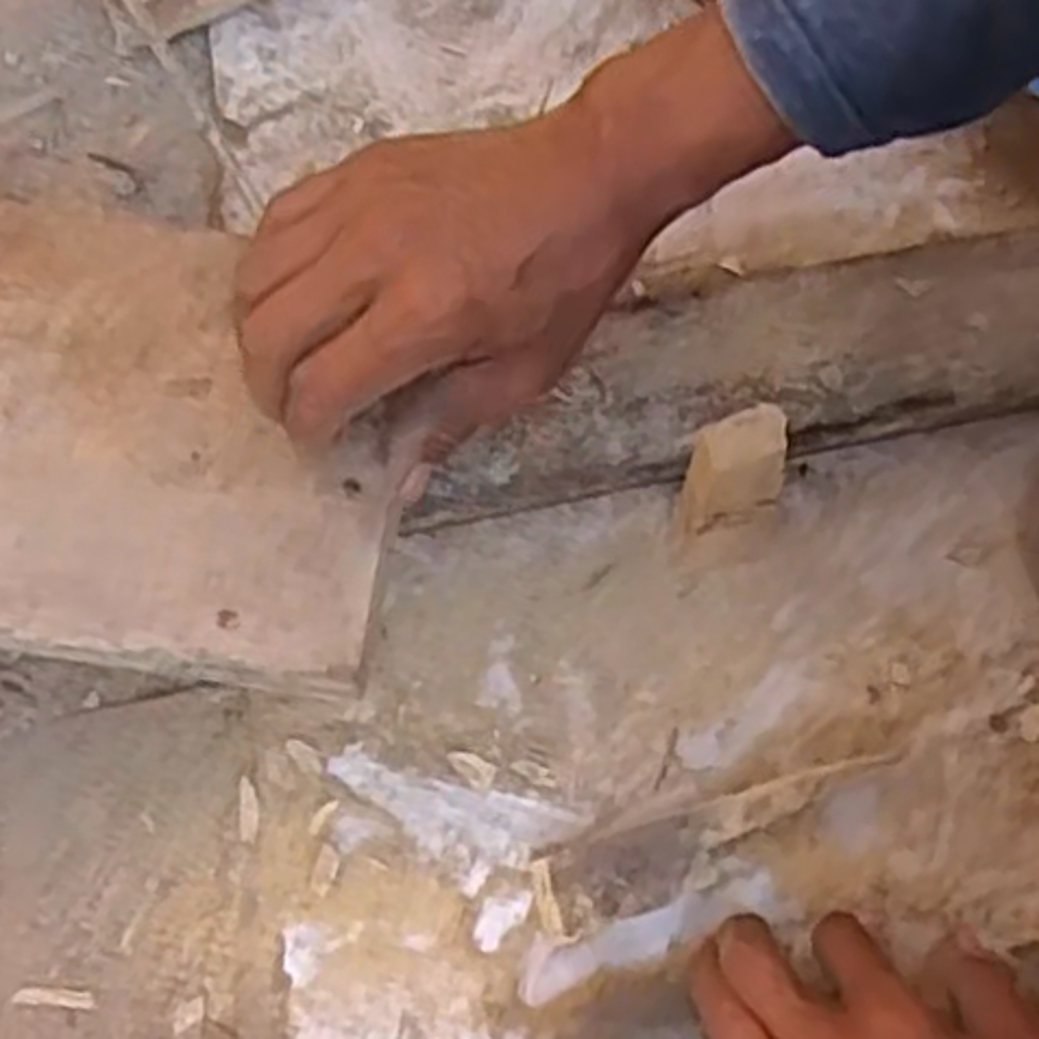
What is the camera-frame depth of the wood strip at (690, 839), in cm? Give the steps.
Edges: (533, 879), (900, 754)
Physical size across the view ≈ 14.7 cm
Size in the image = √((900 - 533)² + (879 - 754)²) = 388 px
Focal length ≈ 1340 px
Depth = focal length · physical size / size in the image = 1340 · 14.7 / 388 = 50.8 cm
